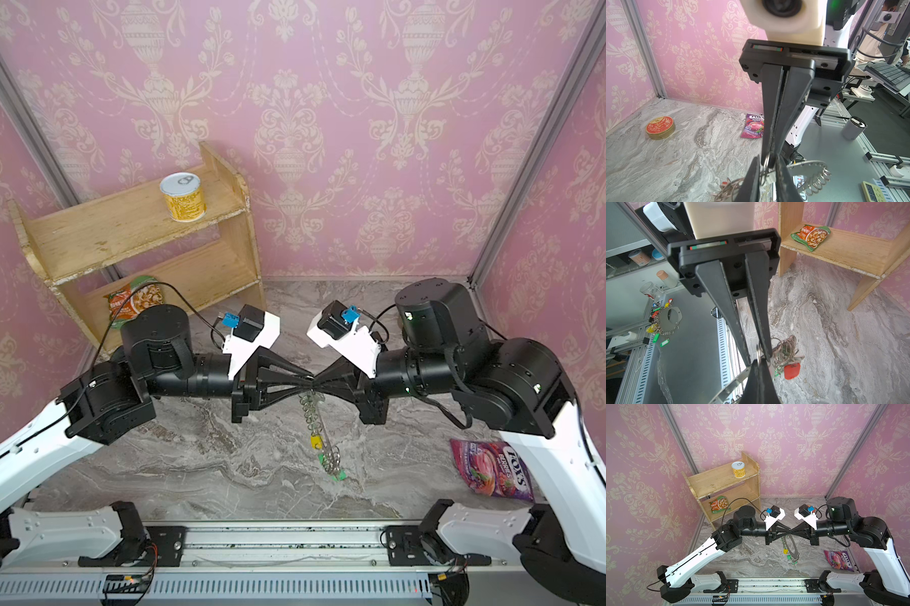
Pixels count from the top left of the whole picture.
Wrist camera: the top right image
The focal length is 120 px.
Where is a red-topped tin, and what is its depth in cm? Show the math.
Position in the image: (660, 127)
Edge pixels: (656, 117), (664, 138)
Size in the image = sqrt((664 - 656)^2 + (138 - 117)^2) = 22 px
Physical size: about 10.3 cm
Distance = focal length * physical size / size in the image = 120 * 10.3 / 22 = 56.2 cm
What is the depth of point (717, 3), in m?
0.52
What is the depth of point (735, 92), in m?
0.75
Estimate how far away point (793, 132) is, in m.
0.43
